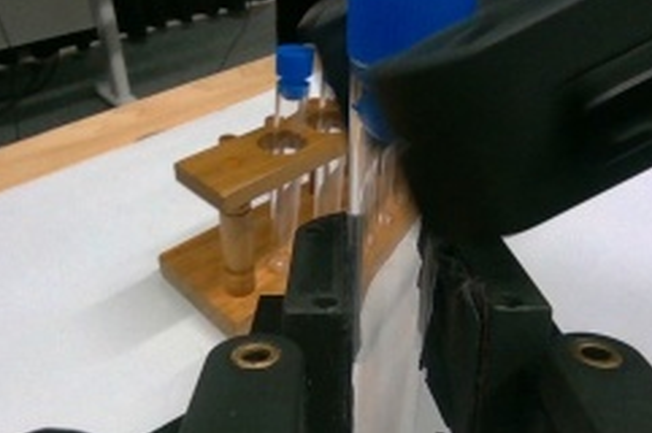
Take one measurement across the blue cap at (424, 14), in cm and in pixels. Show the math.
Actual span ≈ 1.2 cm
Edge pixels: (350, 14), (469, 14)
Apparent span = 469 − 350 = 119 px
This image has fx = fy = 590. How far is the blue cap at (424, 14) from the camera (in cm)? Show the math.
Depth = focal length × actual span / apparent span = 590 × 1.2 / 119 = 5.9 cm
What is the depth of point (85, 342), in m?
0.282
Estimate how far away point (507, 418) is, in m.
0.076
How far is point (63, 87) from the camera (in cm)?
192.6
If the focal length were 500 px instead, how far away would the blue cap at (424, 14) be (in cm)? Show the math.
Depth = focal length × actual span / apparent span = 500 × 1.2 / 119 = 5.0 cm
